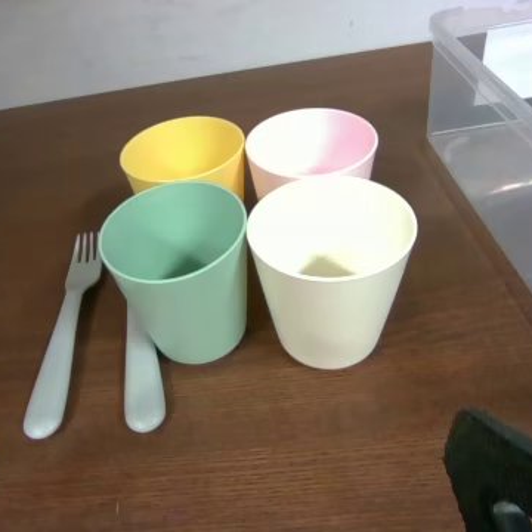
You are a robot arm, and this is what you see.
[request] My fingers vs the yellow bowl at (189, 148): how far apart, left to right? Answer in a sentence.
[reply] Taken left-right from the claw, the yellow bowl is located 2.3 cm to the left.
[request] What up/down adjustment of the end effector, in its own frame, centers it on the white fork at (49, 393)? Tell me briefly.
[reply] It's 11.2 cm down.
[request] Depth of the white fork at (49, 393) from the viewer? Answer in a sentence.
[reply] The distance between the camera and the white fork comes out to 27.2 cm.
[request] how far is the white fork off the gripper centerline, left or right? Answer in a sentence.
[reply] Laterally, the white fork lies away from the gripper tips by 9.8 cm to the left.
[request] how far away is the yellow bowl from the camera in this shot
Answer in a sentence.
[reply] Along the camera's viewing axis, the yellow bowl is 33.1 cm out.
